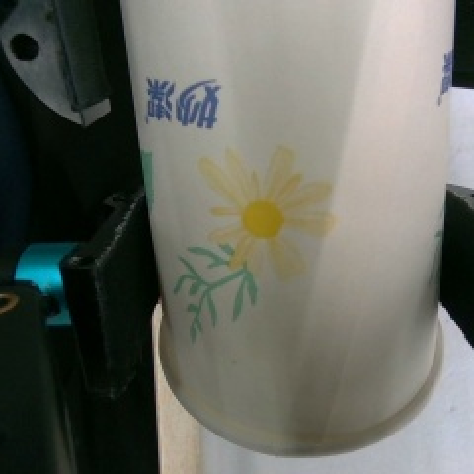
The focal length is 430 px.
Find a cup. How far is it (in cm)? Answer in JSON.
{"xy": [291, 91], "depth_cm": 6.6}
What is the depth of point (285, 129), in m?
0.068
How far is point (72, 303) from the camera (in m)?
0.072
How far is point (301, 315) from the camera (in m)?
0.079
